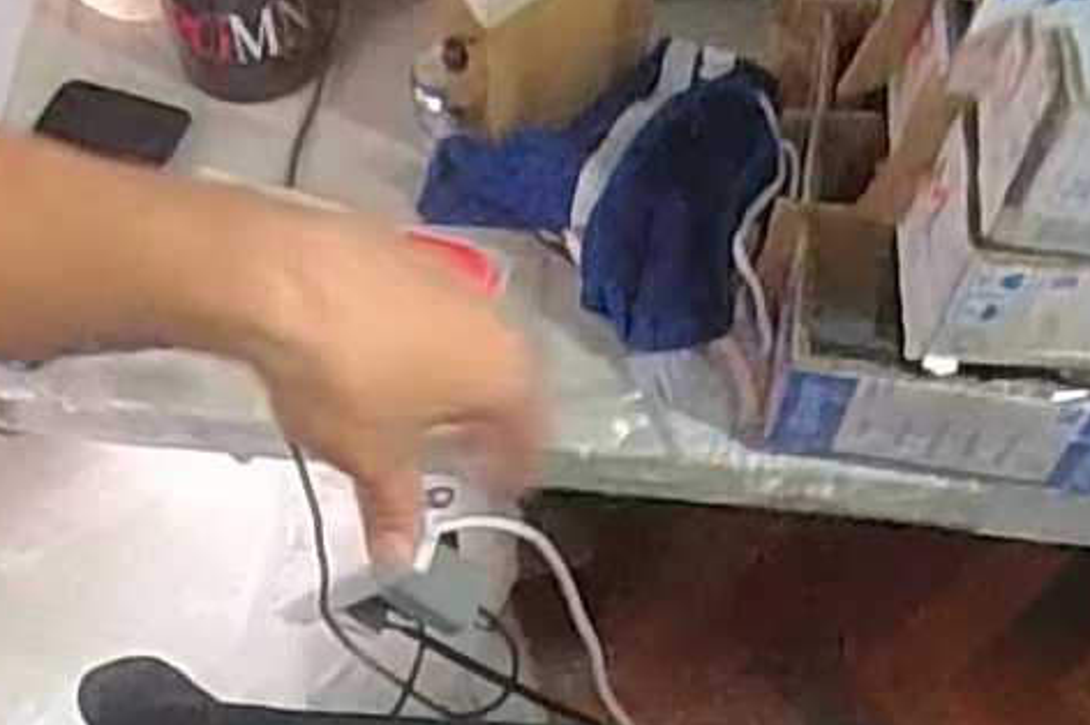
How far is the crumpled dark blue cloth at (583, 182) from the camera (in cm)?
68.8
